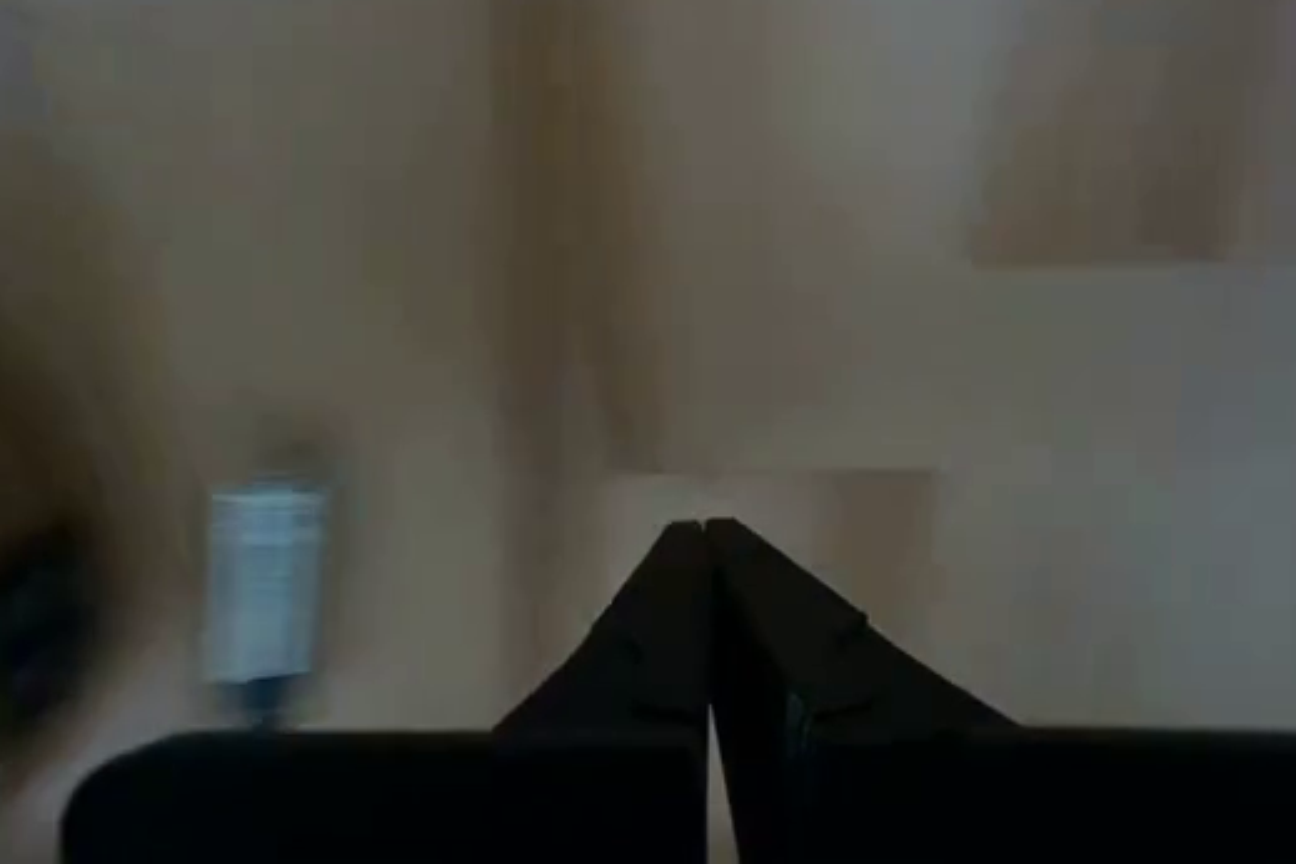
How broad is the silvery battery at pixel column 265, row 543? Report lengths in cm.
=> 1.8 centimetres
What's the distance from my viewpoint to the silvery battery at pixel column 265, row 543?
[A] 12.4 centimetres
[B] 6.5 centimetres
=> A
